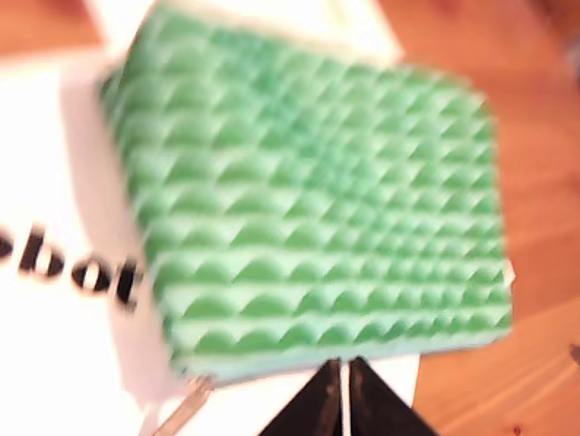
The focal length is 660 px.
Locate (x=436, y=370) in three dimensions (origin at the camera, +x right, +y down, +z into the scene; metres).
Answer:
(0.074, 0.077, 0.328)

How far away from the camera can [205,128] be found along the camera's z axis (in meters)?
0.241

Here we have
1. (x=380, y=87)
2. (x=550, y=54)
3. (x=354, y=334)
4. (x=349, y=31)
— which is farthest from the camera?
(x=550, y=54)

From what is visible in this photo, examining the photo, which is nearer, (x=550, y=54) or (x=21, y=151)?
(x=21, y=151)

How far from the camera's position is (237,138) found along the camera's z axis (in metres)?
0.246

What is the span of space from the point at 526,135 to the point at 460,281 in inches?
8.77

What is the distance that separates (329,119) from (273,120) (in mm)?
40

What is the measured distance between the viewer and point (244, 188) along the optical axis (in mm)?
243

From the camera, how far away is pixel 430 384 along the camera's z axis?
32.2 cm

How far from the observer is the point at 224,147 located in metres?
0.243

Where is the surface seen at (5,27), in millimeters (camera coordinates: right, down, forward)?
(-114, -76, 274)

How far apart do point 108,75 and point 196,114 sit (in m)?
0.046

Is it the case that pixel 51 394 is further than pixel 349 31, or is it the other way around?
pixel 349 31

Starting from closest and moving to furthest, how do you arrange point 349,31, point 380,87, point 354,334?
point 354,334, point 380,87, point 349,31

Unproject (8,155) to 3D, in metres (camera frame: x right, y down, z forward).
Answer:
(-0.102, -0.022, 0.248)

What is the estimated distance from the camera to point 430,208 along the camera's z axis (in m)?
0.321

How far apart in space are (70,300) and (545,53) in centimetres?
50.8

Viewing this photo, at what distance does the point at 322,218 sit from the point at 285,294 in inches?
1.45

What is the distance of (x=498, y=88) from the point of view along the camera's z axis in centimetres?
50.9

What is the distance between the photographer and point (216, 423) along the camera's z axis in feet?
0.805

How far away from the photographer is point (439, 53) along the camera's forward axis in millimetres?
479

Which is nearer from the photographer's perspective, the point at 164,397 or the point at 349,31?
the point at 164,397

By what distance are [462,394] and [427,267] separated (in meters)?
0.075
